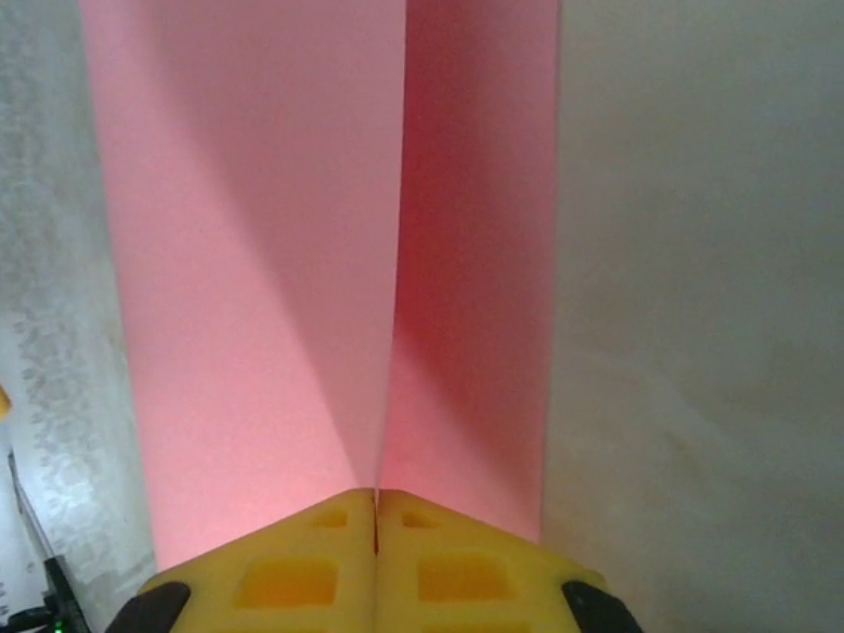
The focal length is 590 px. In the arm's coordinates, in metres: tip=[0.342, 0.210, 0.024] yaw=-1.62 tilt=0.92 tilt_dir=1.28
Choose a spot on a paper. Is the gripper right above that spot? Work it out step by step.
Paper: pixel (251, 67)
Going straight down, the gripper lands at: (423, 496)
Error right in the picture: about -0.043 m
Error up in the picture: about 0.072 m
Picture right, in the arm's axes = (cos(yaw), sin(yaw)) = (cos(-1.62), sin(-1.62)) = (-0.049, -0.999)
Picture up, in the arm's axes = (-sin(yaw), cos(yaw)) = (0.999, -0.049)
Move = error right * picture right + error up * picture up = -0.043 * (-0.049, -0.999) + 0.072 * (0.999, -0.049) = (0.074, 0.039) m
New position = tip + move = (0.342, 0.210) + (0.074, 0.039) = (0.416, 0.249) m
Distance to move = sqrt(0.074^2 + 0.039^2) = 0.084 m
Lined up (within 0.02 m)? 0.084 >= 0.02, so no
